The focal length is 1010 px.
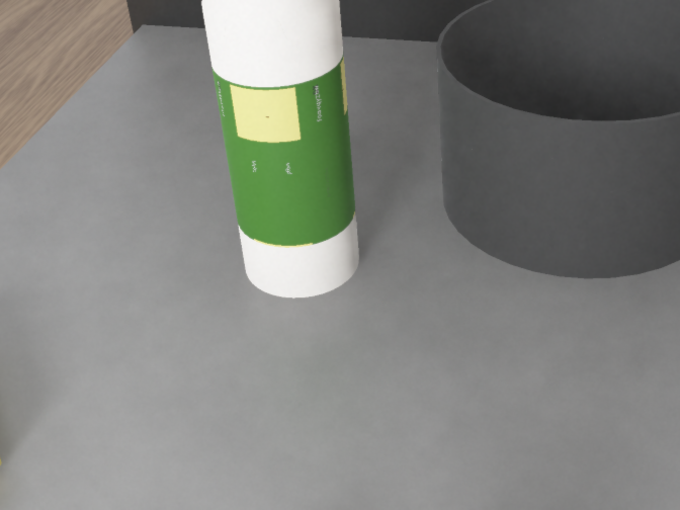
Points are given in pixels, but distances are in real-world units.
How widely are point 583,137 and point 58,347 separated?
0.34 metres

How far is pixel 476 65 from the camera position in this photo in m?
0.73

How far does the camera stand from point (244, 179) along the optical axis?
0.60 metres

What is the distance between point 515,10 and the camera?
725 millimetres

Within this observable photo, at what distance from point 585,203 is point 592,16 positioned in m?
0.20

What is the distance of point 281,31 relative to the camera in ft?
1.75

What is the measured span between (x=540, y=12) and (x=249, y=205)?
27.7cm

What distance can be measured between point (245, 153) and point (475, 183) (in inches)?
5.98

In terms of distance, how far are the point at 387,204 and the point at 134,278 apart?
0.603 feet

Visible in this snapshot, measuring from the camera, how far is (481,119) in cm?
60.7

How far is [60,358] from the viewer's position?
0.61 meters

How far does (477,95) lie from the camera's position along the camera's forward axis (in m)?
0.60

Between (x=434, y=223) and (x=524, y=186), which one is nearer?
(x=524, y=186)

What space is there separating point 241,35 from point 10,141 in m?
1.76

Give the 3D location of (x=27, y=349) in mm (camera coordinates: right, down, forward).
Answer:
(-190, 58, 623)

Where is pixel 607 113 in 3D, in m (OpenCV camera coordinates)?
(0.207, -0.109, 0.771)

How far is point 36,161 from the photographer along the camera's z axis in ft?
2.63

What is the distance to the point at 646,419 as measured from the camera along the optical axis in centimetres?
53.8

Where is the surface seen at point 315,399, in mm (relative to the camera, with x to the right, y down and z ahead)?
(-14, 82, 570)
